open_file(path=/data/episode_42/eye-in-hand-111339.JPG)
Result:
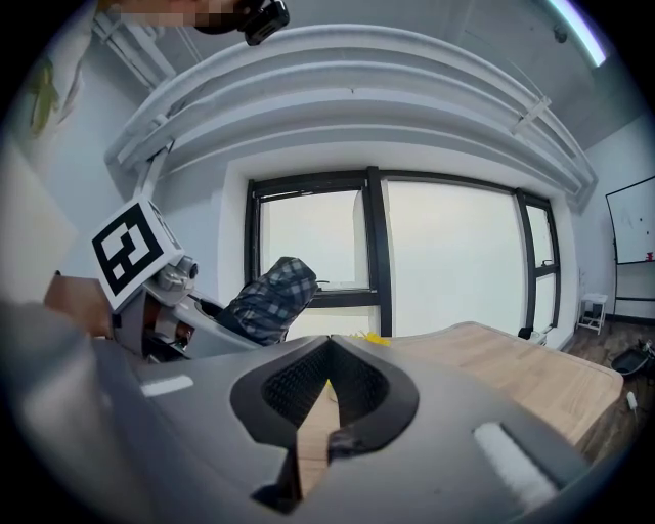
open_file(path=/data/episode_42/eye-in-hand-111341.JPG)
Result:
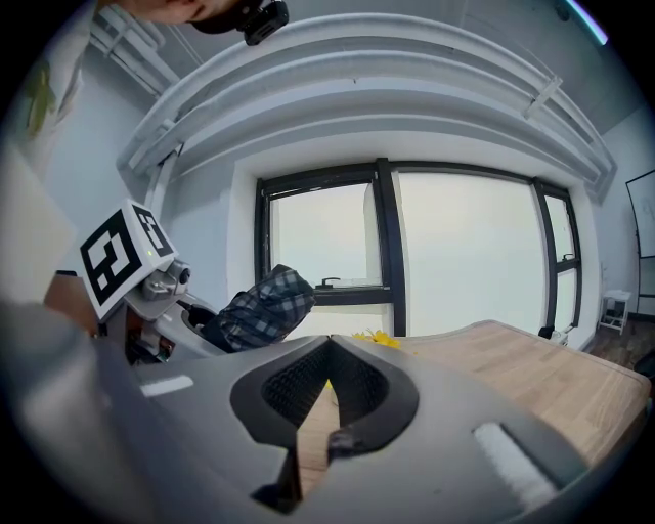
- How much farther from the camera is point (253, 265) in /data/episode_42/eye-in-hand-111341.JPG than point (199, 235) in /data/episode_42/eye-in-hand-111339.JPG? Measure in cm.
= 22.9
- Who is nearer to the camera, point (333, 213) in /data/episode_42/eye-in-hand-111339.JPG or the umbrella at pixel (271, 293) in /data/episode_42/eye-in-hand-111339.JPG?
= umbrella at pixel (271, 293) in /data/episode_42/eye-in-hand-111339.JPG
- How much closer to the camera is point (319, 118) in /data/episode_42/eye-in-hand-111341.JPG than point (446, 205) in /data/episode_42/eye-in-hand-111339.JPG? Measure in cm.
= 26.6
